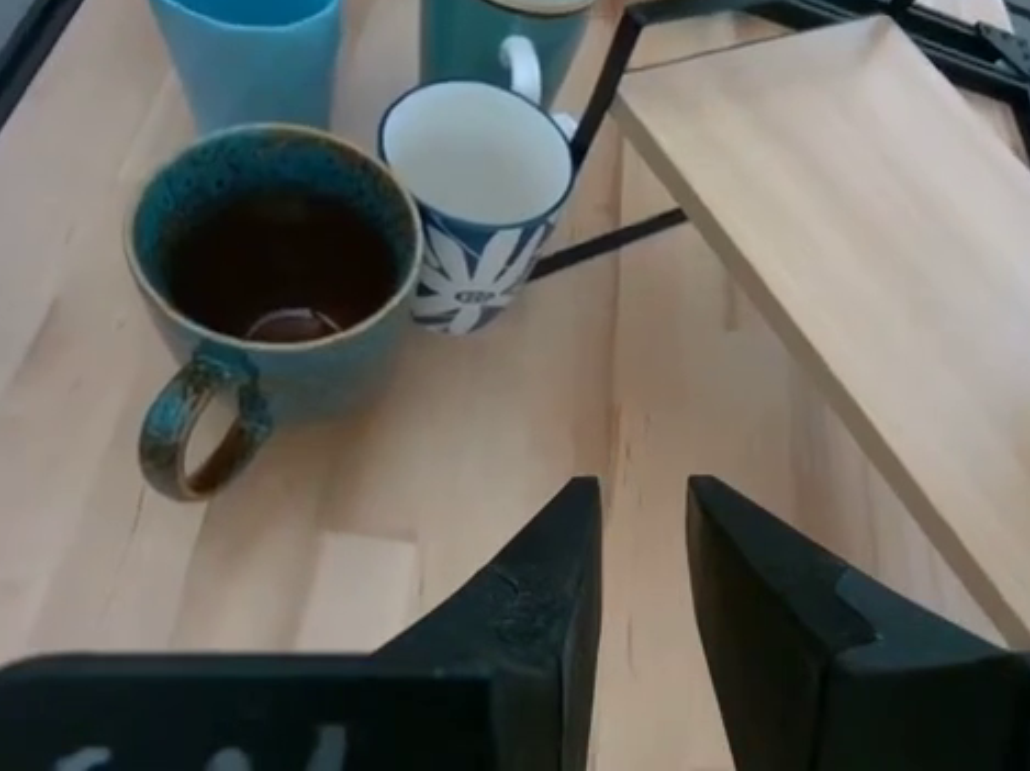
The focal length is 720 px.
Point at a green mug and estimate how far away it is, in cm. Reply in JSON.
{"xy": [504, 25], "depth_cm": 35.0}
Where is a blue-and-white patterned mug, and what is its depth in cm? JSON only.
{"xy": [473, 146], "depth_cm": 31.8}
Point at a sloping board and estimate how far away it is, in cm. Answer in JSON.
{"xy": [980, 343], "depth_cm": 29.5}
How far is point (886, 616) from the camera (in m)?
0.064
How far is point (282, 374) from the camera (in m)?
0.254
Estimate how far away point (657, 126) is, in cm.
29.0
